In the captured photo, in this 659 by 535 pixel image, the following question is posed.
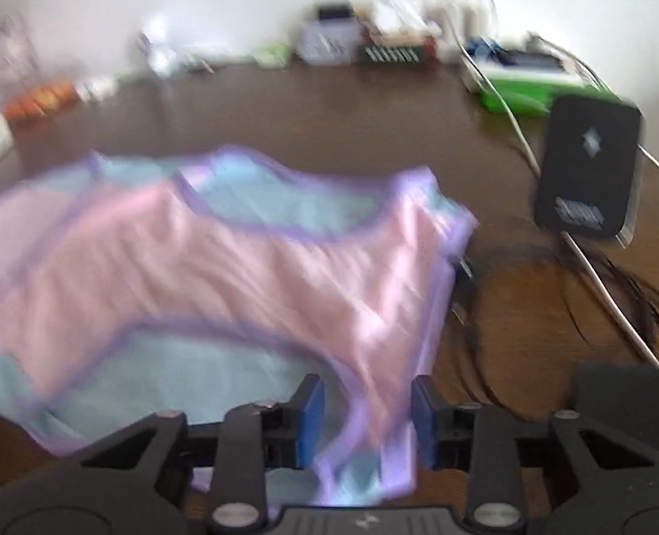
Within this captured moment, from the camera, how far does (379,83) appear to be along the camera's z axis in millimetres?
546

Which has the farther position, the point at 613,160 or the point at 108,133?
the point at 108,133

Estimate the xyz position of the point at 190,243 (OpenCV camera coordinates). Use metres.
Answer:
(-0.098, -0.017, 0.302)

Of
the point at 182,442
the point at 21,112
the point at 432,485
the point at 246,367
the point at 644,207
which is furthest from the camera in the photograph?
the point at 21,112

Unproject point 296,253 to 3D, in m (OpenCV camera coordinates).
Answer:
(-0.020, -0.009, 0.277)

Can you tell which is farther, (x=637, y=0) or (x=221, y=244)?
(x=637, y=0)

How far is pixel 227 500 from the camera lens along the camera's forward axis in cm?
6.0

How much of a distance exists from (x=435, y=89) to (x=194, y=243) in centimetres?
37.3

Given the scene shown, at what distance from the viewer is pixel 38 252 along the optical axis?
1.090ft

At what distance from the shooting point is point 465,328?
0.228 meters

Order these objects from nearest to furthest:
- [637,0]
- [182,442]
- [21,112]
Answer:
[182,442], [637,0], [21,112]

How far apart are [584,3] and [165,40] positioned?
726mm

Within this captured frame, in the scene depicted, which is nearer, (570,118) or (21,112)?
(570,118)

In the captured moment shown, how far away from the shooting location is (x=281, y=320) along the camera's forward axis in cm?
23.7

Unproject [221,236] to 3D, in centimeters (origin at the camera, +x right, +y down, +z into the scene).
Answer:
(-7.5, -2.2, 30.3)

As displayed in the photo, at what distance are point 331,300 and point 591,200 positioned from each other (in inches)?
6.42

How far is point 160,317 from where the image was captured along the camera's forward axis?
0.252 m

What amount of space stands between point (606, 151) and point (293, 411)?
23.3cm

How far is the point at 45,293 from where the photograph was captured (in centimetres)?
29.0

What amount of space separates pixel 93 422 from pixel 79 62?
3.260ft

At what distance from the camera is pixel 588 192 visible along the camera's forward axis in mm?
227

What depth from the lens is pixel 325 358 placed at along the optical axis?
0.211 m

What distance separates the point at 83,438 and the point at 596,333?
28.0cm
